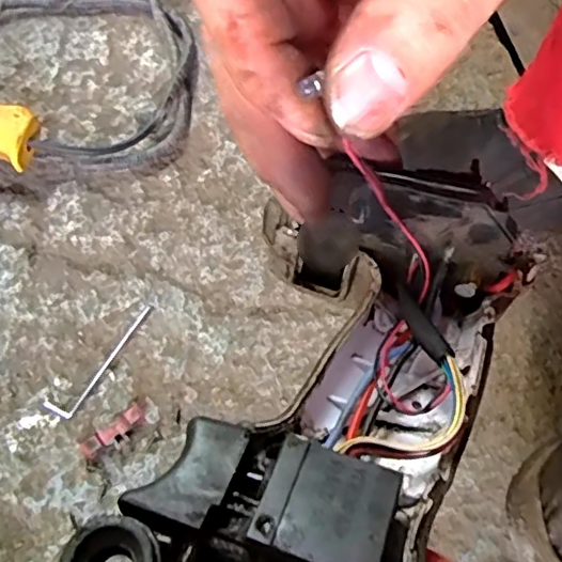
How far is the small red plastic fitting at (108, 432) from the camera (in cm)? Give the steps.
Opposite edges: (82, 456), (144, 407)
True size ≈ 4.7 cm
Size in pixels = √((144 − 82)² + (456 − 407)²) = 79 px
Focal length ≈ 600 px
Distance from the camera = focal length × true size ÷ size in pixels = 600 × 4.7 ÷ 79 = 35.7 cm
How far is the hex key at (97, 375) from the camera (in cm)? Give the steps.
Opposite edges: (45, 409), (153, 309)
True size ≈ 9.3 cm
Size in pixels = √((153 − 45)² + (409 − 309)²) = 147 px
Distance from the camera = focal length × true size ÷ size in pixels = 600 × 9.3 ÷ 147 = 38.0 cm
